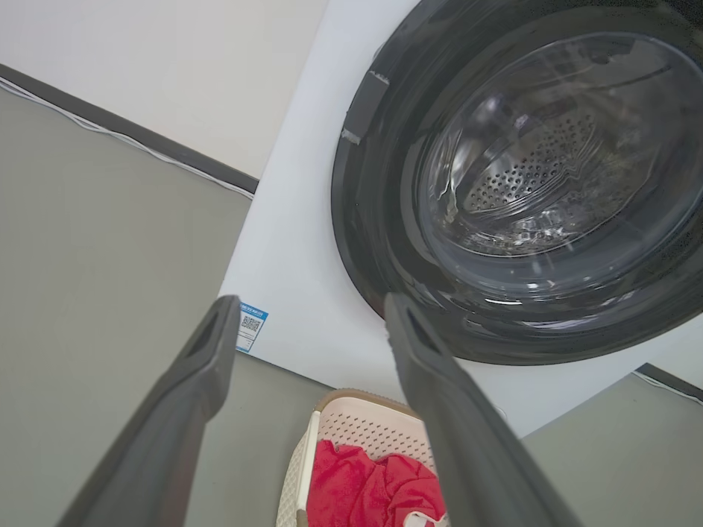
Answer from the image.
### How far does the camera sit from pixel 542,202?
Approximately 0.512 m.

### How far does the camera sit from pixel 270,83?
Approximately 1.003 m.

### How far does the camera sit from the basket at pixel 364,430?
Approximately 0.568 m.

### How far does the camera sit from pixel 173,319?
Approximately 0.664 m.

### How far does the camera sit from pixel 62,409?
Approximately 0.455 m.

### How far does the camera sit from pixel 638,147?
Approximately 0.449 m.

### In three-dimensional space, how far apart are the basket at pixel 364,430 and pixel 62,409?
Approximately 0.440 m.

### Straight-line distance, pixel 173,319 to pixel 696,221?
Approximately 0.797 m.

